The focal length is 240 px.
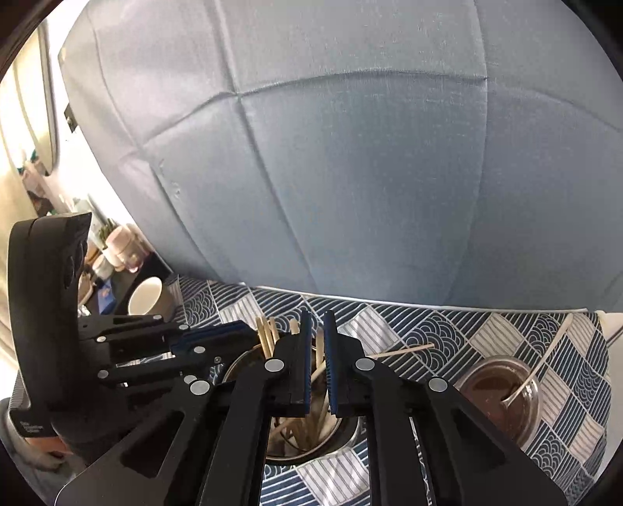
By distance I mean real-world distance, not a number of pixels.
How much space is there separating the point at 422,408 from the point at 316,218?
0.224m

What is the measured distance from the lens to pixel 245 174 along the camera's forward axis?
0.787ft

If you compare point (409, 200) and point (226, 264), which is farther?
point (226, 264)

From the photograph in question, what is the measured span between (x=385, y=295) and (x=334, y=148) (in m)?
0.229

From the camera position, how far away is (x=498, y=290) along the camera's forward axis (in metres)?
0.256

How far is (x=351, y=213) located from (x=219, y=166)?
154 millimetres

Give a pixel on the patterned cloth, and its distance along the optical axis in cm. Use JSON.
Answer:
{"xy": [428, 323], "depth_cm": 31.3}

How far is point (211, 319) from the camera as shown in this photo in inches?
16.06

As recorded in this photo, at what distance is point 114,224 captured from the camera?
450 millimetres

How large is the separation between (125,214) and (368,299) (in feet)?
1.718

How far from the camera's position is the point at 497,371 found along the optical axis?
215 millimetres

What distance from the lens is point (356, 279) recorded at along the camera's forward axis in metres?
0.328

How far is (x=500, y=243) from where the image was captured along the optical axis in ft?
0.657

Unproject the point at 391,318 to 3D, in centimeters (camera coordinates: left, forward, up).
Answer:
(-12.2, 33.8, -8.9)

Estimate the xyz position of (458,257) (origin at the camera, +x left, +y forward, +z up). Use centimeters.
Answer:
(-16.9, 23.7, 0.2)

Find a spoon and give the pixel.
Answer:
[517,392]

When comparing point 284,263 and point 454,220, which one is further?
point 284,263

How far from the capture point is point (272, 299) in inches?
16.13
